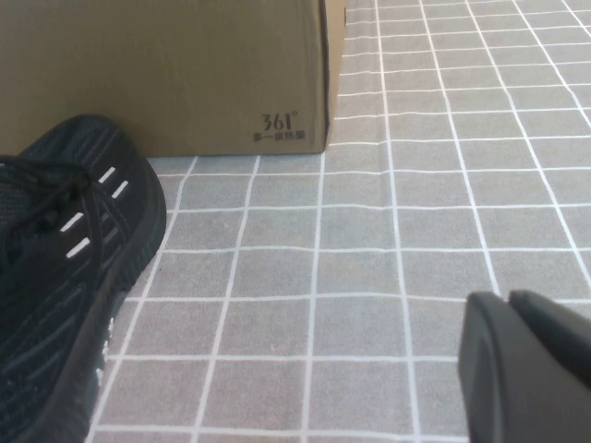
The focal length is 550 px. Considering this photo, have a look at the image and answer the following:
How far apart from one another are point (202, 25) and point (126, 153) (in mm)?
93

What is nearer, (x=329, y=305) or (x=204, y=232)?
(x=329, y=305)

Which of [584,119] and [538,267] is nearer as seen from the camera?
[538,267]

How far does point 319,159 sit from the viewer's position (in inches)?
15.82

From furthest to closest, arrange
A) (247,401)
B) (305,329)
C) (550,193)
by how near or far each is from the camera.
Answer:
1. (550,193)
2. (305,329)
3. (247,401)

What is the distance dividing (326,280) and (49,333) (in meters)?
0.142

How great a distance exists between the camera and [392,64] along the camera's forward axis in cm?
51.1

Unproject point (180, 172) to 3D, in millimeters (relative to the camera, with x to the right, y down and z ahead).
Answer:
(-78, -40, 403)

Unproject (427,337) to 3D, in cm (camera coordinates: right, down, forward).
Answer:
(6.9, 5.4, 27.5)

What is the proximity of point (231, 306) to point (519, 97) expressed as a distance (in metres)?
0.298

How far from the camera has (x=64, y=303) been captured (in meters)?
0.261

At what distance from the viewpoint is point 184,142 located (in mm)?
409

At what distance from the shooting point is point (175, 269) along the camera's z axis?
0.327 meters

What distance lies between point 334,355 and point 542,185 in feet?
0.619

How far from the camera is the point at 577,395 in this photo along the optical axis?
2.82 inches

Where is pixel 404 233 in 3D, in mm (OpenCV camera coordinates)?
(71, 3, 335)

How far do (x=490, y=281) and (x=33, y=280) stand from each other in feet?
0.758

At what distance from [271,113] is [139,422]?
8.67 inches

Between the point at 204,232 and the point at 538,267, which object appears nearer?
the point at 538,267

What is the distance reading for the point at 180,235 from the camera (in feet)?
1.146

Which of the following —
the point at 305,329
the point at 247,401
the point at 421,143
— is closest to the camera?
the point at 247,401

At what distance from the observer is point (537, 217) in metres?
0.337

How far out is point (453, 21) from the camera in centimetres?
57.2
